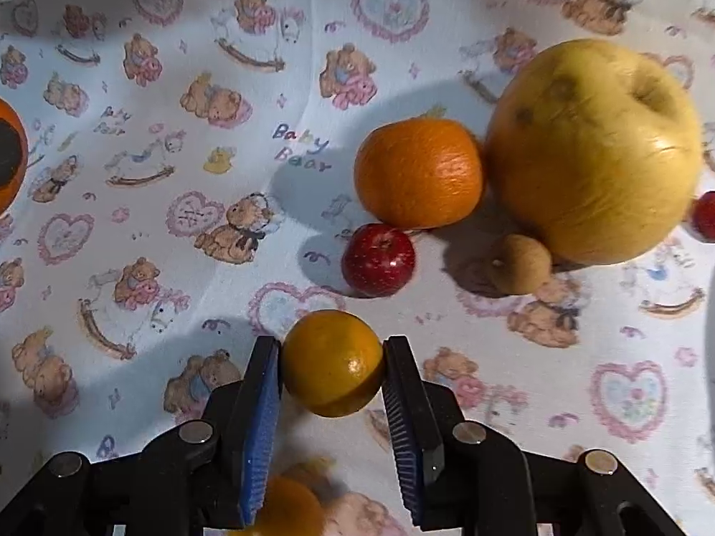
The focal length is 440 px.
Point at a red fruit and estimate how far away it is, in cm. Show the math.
Pixel: (376, 264)
Edges: (367, 295), (391, 227)
Size in the image = √((391 − 367)² + (295 − 227)²) = 72 px
Actual size ≈ 2.6 cm
Depth = focal length × actual size / size in the image = 440 × 2.6 / 72 = 15.9 cm
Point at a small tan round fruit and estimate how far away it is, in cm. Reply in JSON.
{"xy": [520, 261], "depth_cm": 14.4}
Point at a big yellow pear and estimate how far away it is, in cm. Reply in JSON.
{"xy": [592, 151], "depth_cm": 11.8}
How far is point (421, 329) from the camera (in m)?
0.154
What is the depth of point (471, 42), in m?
0.182
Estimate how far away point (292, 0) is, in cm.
19.5
